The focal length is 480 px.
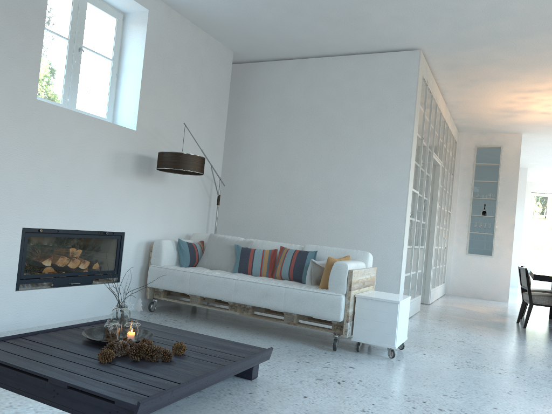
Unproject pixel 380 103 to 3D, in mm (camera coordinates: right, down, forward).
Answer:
(1250, -1303, 5698)

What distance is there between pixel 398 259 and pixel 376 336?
1651 mm

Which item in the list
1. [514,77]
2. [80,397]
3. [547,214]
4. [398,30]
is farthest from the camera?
[547,214]

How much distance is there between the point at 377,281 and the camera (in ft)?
18.3

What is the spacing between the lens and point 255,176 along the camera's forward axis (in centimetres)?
639

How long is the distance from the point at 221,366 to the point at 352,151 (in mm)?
3732

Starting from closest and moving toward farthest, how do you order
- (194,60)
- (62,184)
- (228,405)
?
(228,405) < (62,184) < (194,60)

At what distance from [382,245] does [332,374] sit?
2.46m

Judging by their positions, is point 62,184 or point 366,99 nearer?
point 62,184

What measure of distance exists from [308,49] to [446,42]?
1.62 meters

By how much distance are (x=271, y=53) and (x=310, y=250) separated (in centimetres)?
281

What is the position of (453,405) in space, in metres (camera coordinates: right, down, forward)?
(1.11, 1.21, 3.00)

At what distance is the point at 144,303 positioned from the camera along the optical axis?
509cm

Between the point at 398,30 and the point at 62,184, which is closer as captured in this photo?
the point at 62,184

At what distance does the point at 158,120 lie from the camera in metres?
5.07

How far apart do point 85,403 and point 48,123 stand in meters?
2.55

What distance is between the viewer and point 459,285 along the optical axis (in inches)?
372

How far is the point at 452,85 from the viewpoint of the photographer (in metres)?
6.75

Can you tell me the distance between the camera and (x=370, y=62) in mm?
5788

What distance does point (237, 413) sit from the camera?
2.54 m

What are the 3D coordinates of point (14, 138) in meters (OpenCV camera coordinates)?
(-1.99, -0.57, 3.64)

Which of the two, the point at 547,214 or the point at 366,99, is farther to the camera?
the point at 547,214

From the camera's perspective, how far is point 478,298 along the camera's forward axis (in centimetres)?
927
